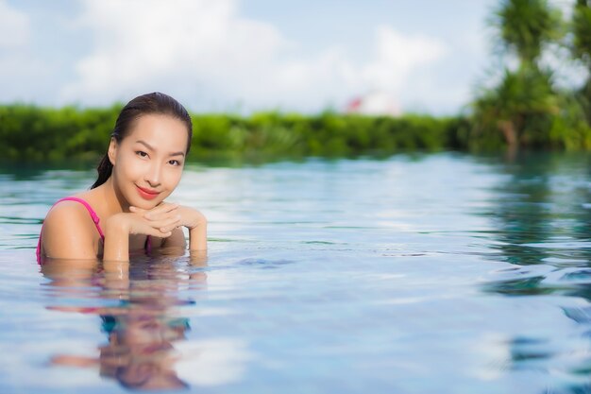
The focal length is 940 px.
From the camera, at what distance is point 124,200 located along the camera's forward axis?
12.8 feet

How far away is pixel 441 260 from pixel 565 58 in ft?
86.3

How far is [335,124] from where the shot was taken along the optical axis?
22844 millimetres

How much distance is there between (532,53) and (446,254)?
1008 inches

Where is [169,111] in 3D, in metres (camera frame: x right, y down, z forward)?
(-0.50, -0.34, 3.71)

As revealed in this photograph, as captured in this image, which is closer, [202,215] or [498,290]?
[498,290]

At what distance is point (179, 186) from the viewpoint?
10.3 metres

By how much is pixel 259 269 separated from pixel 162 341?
1.48 metres

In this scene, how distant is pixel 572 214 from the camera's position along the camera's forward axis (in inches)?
269

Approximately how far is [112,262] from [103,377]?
1.61 meters

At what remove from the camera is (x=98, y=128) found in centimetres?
1922

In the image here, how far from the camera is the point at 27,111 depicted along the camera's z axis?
1906 cm

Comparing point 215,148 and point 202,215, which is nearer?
point 202,215

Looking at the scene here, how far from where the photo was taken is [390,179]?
453 inches

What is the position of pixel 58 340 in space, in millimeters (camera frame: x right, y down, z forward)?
(-609, 368, 2408)

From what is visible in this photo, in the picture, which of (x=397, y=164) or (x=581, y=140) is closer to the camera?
(x=397, y=164)

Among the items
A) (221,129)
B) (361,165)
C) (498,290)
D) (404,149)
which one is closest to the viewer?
(498,290)

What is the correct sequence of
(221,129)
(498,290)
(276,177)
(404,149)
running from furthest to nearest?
(404,149) → (221,129) → (276,177) → (498,290)

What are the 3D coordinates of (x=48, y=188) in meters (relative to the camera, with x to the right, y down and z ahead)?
(-2.59, -0.09, 9.84)

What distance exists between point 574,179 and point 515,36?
17924 mm

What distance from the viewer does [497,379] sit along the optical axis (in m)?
2.06

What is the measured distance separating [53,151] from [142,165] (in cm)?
1632

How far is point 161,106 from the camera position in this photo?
371cm
